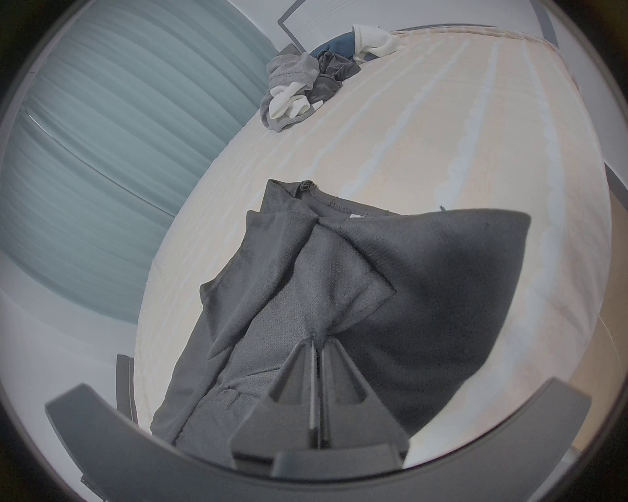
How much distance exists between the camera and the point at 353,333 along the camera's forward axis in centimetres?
9.2

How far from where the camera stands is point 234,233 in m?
0.243

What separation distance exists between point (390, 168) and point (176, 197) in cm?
169.1

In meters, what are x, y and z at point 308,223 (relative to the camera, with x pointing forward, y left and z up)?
(0.118, 0.003, 0.020)

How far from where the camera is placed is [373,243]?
9.2cm

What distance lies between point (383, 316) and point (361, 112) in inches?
10.00

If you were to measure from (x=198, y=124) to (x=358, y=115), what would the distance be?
1488 mm

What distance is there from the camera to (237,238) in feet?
0.751

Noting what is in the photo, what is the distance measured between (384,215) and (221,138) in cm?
159.5

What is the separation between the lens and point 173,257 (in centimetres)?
48.8

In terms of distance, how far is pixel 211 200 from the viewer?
1.424 feet

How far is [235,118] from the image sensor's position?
110.0 centimetres

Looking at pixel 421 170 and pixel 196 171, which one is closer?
pixel 421 170

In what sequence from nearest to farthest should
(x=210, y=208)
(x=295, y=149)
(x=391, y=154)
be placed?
(x=391, y=154)
(x=295, y=149)
(x=210, y=208)

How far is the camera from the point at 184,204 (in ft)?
3.075

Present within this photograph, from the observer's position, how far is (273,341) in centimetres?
10.7

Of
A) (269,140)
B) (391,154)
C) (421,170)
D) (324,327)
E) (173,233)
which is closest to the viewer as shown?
(324,327)

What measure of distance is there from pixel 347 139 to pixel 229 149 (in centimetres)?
85.4

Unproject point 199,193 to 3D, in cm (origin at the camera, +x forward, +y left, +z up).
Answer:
(66.3, 52.1, 26.1)

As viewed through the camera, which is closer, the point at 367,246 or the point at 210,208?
the point at 367,246

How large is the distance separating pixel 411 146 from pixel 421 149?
0.036ft

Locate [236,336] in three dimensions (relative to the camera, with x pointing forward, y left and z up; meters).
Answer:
(0.135, 0.069, -0.076)

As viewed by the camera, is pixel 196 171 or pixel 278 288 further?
pixel 196 171
